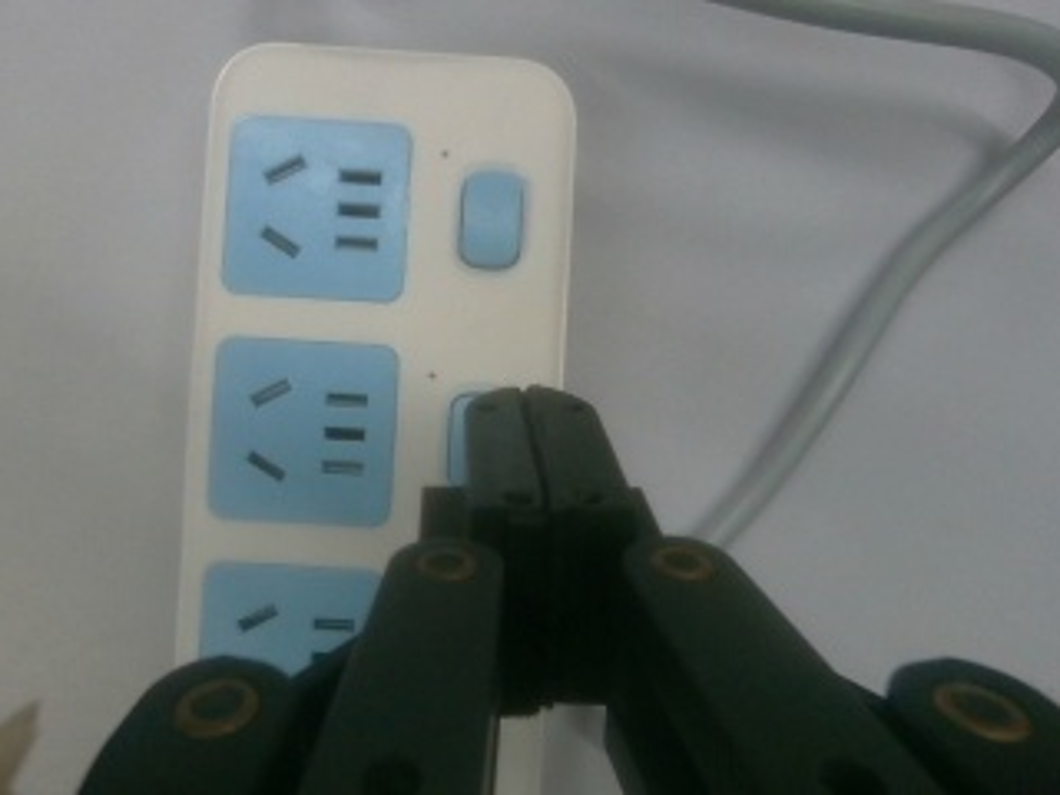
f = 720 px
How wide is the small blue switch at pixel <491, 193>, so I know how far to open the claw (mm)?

11

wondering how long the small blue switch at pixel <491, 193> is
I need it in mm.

19

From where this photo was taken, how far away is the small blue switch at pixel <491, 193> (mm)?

137

